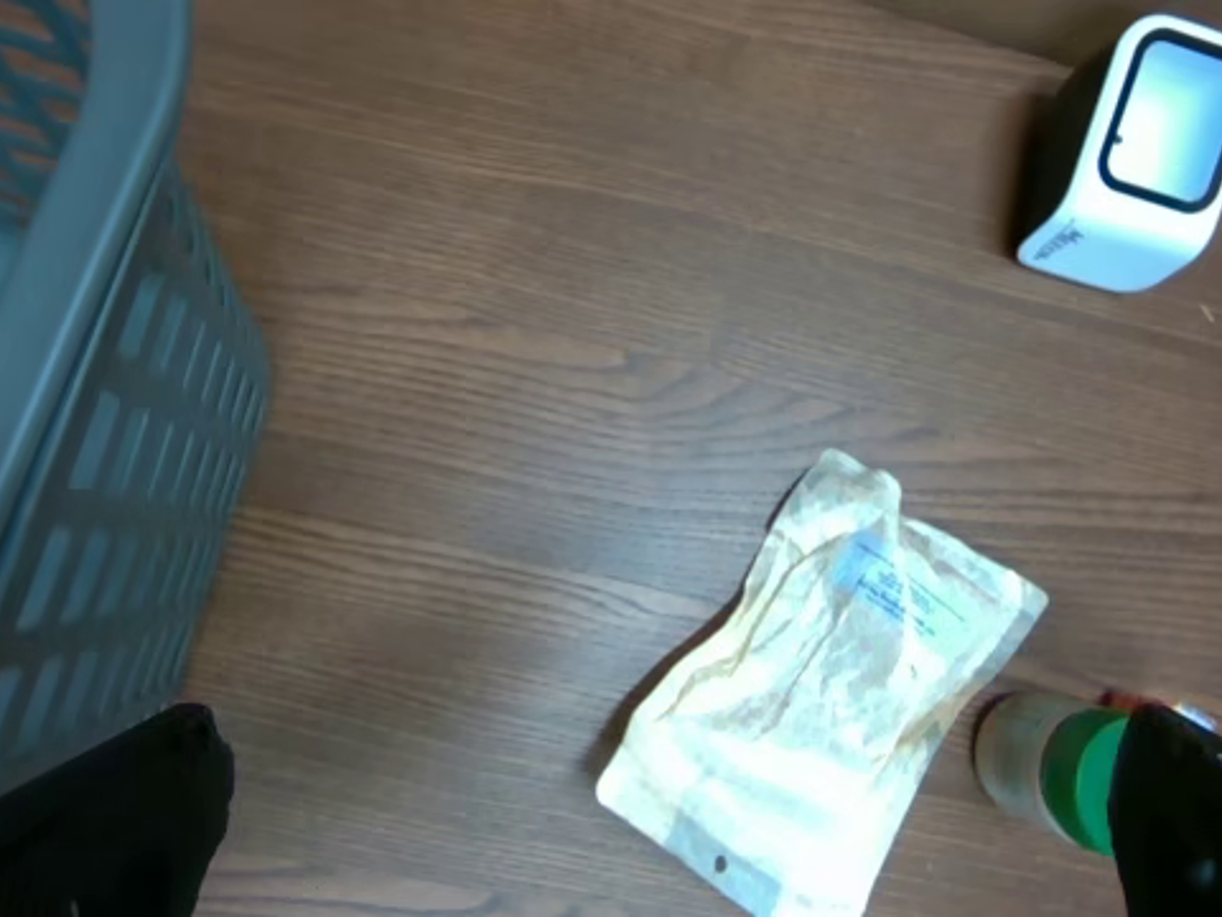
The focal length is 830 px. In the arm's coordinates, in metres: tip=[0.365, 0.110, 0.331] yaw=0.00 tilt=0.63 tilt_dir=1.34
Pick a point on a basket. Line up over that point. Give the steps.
Basket: pixel (44, 380)
Spot straight below the gripper: (518, 629)
Offset right in the image: about -0.102 m
Offset up in the image: about 0.057 m
Image right, in the arm's axes = (cos(yaw), sin(yaw)) = (cos(0.00), sin(0.00)) = (1.000, 0.000)
Image up, in the arm's axes = (-sin(yaw), cos(yaw)) = (0.000, 1.000)
Move = offset right * image right + offset up * image up = -0.102 * (1.000, 0.000) + 0.057 * (0.000, 1.000) = (-0.102, 0.057) m
Target = tip + move = (0.365, 0.110) + (-0.102, 0.057) = (0.263, 0.167) m
Length of the move = sqrt((-0.102)^2 + 0.057^2) = 0.117 m
Lined up before the move (within 0.02 m)? 0.117 >= 0.02, so no
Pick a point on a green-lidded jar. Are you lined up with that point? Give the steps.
Green-lidded jar: pixel (1050, 737)
Spot straight below the gripper: (518, 629)
Offset right in the image: about 0.246 m
Offset up in the image: about -0.046 m
Image right, in the arm's axes = (cos(yaw), sin(yaw)) = (cos(0.00), sin(0.00)) = (1.000, 0.000)
Image up, in the arm's axes = (-sin(yaw), cos(yaw)) = (0.000, 1.000)
Move = offset right * image right + offset up * image up = 0.246 * (1.000, 0.000) + (-0.046) * (0.000, 1.000) = (0.246, -0.046) m
Target = tip + move = (0.365, 0.110) + (0.246, -0.046) = (0.611, 0.064) m
Length of the move = sqrt(0.246^2 + (-0.046)^2) = 0.250 m
Lined up (within 0.02 m)? 0.250 >= 0.02, so no
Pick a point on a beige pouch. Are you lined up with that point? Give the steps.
Beige pouch: pixel (790, 727)
Spot straight below the gripper: (518, 629)
Offset right in the image: about 0.135 m
Offset up in the image: about -0.047 m
Image right, in the arm's axes = (cos(yaw), sin(yaw)) = (cos(0.00), sin(0.00)) = (1.000, 0.000)
Image up, in the arm's axes = (-sin(yaw), cos(yaw)) = (0.000, 1.000)
Move = offset right * image right + offset up * image up = 0.135 * (1.000, 0.000) + (-0.047) * (0.000, 1.000) = (0.135, -0.047) m
Target = tip + move = (0.365, 0.110) + (0.135, -0.047) = (0.500, 0.063) m
Length of the move = sqrt(0.135^2 + (-0.047)^2) = 0.143 m
Lined up (within 0.02 m)? 0.143 >= 0.02, so no
